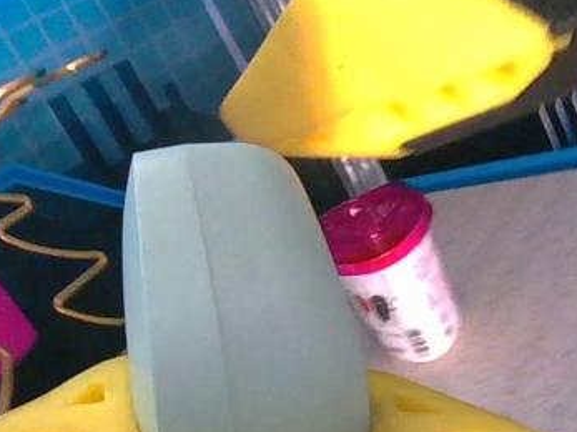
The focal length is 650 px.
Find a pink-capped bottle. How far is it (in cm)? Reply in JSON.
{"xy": [394, 288], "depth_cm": 44.0}
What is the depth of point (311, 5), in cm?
14.2
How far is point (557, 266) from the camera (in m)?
0.492
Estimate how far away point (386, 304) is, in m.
0.450
